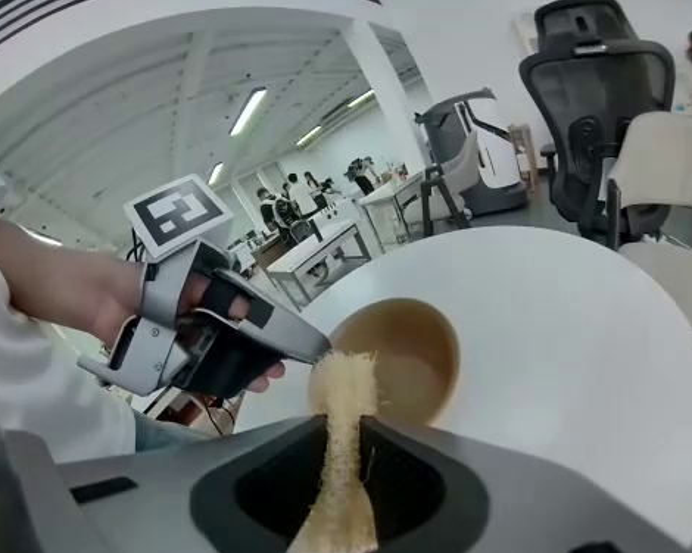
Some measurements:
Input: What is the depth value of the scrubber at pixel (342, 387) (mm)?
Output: Approx. 105mm
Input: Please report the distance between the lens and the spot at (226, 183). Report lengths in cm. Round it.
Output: Approx. 487cm
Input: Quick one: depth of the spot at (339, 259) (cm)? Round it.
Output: Approx. 219cm
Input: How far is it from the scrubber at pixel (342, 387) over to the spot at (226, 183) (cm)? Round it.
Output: Approx. 602cm
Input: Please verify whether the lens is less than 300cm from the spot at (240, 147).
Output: No
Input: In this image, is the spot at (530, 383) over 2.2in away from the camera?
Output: Yes
